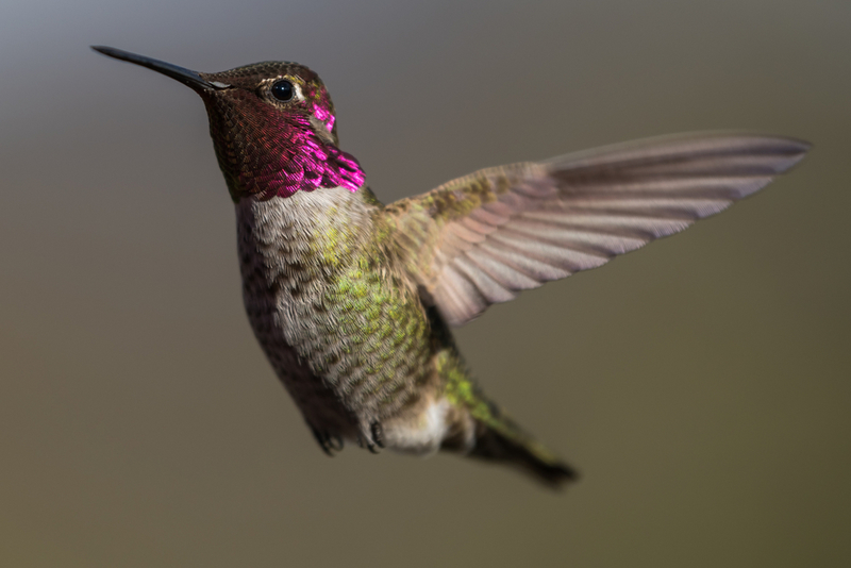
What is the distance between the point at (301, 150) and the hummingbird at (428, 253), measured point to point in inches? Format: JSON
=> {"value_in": 1.0}
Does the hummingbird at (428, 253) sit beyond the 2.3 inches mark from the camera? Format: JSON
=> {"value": true}
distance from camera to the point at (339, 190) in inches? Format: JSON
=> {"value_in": 4.3}
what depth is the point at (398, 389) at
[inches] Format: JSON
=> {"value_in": 4.7}
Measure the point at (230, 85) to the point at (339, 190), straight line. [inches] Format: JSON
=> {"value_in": 0.8}
